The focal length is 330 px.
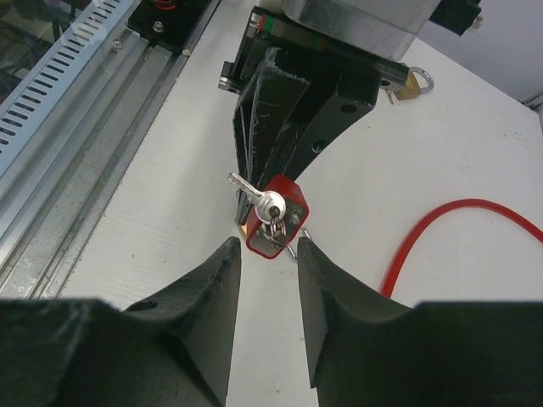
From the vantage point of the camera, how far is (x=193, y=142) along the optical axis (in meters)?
0.38

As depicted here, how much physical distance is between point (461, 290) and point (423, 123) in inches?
10.91

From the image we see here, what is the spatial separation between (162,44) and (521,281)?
62.0cm

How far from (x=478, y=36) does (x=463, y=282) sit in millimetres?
561

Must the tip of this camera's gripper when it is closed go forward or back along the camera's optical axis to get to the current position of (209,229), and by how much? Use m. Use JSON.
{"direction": "forward", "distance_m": 0.197}

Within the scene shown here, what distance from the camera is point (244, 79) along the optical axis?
0.18m

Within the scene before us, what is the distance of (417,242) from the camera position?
1.483 ft

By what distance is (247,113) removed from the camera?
8.14 inches

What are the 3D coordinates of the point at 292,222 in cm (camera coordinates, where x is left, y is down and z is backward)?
(-0.9, 0.8, -15.4)

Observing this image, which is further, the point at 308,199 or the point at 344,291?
the point at 308,199

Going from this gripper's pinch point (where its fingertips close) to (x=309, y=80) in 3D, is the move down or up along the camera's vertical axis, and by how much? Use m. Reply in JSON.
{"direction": "up", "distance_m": 0.072}

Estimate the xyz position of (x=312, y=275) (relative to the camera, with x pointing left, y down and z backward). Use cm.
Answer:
(-1.2, 2.1, -9.8)

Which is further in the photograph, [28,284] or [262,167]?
[28,284]

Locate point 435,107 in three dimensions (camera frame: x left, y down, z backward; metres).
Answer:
(-0.292, -0.177, -0.588)

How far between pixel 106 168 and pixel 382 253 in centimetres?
33.6

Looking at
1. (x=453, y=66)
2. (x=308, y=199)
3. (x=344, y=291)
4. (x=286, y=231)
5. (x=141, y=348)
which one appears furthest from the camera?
(x=453, y=66)

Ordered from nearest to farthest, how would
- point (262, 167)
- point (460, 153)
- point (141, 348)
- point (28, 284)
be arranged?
point (141, 348)
point (262, 167)
point (28, 284)
point (460, 153)

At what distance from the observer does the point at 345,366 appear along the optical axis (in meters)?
0.06

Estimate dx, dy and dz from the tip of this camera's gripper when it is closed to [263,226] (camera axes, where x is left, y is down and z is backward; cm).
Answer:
(0.3, -0.8, -0.5)

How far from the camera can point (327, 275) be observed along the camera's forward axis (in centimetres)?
9.8

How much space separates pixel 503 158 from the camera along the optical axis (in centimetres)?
61.4

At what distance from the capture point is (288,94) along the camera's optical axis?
0.499ft

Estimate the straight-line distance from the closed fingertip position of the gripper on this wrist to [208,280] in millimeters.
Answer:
59

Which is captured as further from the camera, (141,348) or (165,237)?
(165,237)

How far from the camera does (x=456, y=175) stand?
1.765 feet

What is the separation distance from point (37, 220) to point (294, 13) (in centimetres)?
29.9

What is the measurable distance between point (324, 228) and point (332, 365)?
0.34 meters
